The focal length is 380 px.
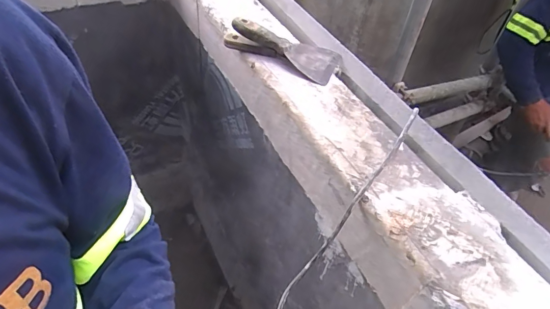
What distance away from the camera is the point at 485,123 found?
246.9 centimetres

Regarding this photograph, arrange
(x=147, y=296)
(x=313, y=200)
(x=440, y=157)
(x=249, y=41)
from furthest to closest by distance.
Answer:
(x=249, y=41) → (x=313, y=200) → (x=440, y=157) → (x=147, y=296)

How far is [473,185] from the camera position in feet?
1.700

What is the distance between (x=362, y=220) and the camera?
498 millimetres

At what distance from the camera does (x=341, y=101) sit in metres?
0.629

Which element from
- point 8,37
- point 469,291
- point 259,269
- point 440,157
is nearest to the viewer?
point 8,37

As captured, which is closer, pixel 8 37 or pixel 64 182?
pixel 8 37

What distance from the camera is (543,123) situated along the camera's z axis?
4.660 feet

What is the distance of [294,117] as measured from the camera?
1.958 feet

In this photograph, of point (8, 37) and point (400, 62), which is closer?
point (8, 37)

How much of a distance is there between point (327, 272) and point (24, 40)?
563mm

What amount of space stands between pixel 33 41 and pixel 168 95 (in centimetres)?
114.1

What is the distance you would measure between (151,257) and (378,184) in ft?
0.993

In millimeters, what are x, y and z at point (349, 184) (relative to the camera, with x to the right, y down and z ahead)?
(101, 41, 507)

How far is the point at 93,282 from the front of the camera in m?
0.337

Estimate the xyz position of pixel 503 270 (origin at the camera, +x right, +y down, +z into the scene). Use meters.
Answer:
(0.264, 0.134, 0.436)

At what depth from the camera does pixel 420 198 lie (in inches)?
19.48

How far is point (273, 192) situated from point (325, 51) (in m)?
0.295

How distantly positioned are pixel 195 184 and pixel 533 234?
44.97 inches

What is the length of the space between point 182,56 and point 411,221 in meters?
0.820

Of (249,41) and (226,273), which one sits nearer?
(249,41)

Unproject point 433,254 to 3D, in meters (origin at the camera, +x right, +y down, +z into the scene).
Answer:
(0.186, 0.118, 0.443)

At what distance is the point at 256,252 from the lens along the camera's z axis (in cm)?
101.1
